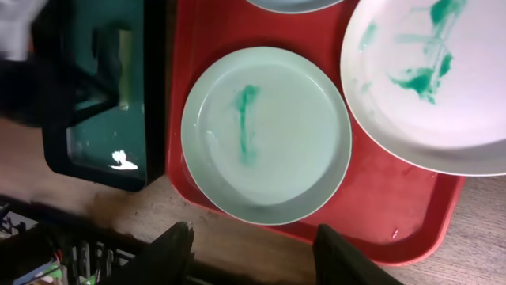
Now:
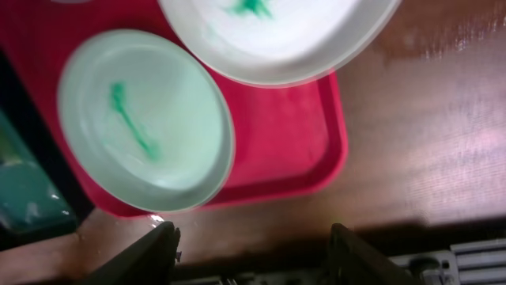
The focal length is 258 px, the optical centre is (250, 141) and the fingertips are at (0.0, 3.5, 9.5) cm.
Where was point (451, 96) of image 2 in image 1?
out of view
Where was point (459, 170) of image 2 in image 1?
out of view
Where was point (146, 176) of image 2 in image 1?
[227, 174]
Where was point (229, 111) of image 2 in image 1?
[349, 161]
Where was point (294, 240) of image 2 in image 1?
out of view
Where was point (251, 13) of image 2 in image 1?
[415, 92]
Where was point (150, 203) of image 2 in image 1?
[219, 199]
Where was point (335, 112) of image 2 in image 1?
[446, 209]
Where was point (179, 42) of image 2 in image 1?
[338, 84]
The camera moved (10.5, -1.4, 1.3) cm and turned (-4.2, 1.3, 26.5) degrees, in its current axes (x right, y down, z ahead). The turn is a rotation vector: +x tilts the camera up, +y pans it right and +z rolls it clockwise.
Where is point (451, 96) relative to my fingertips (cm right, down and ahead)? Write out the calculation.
In image 1: out of view, so can't triangulate
Depth by eye: about 21.8 cm
Right of the camera: about 17.3 cm
Down from the camera: about -3.8 cm
From the fingertips = (right, down, depth) - fingertips = (17.3, -3.8, 21.8) - (0.0, 3.5, 9.5) = (17.3, -7.3, 12.3) cm
Would closing now pinch that exact spot? no
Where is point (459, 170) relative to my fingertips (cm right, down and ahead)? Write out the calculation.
In image 1: out of view, so can't triangulate
Depth by eye: about 23.5 cm
Right of the camera: about 19.4 cm
Down from the camera: about 2.7 cm
From the fingertips = (right, down, depth) - fingertips = (19.4, 2.7, 23.5) - (0.0, 3.5, 9.5) = (19.4, -0.8, 14.0) cm
Would closing now pinch that exact spot? no
